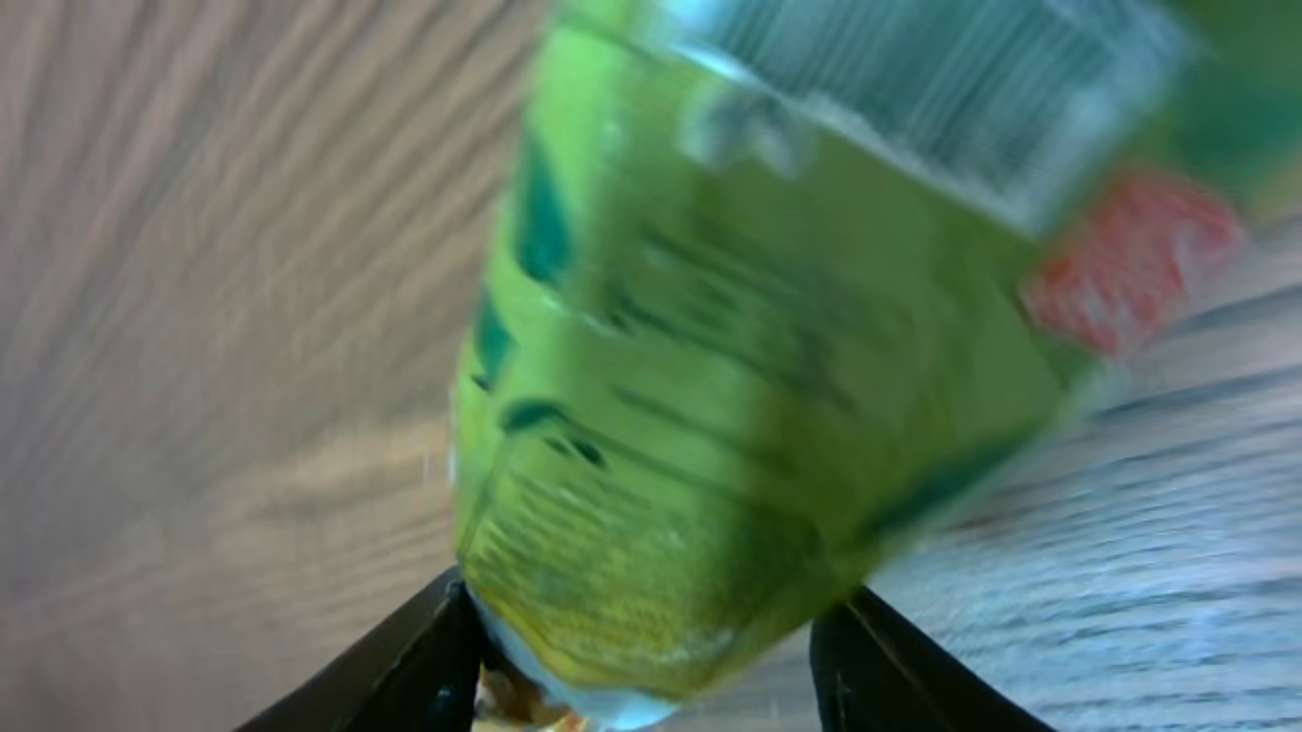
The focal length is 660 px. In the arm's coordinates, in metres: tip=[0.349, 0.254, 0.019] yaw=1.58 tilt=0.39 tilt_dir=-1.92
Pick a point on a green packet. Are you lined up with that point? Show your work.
Green packet: at (851, 354)
Where the gripper would land: (643, 605)
Offset right in the image ~ 0.024 m
Offset up in the image ~ 0.040 m
Image right, in the arm's axes = (cos(yaw), sin(yaw)) = (cos(1.58), sin(1.58)) = (-0.009, 1.000)
Image up, in the arm's axes = (-sin(yaw), cos(yaw)) = (-1.000, -0.009)
Move = offset right * image right + offset up * image up = 0.024 * (-0.009, 1.000) + 0.040 * (-1.000, -0.009) = (-0.040, 0.024) m
Goal = tip + move = (0.349, 0.254) + (-0.040, 0.024) = (0.309, 0.278) m
Length of the move = sqrt((-0.040)**2 + 0.024**2) = 0.047 m
Lined up (within 0.02 m)? 0.047 >= 0.02, so no
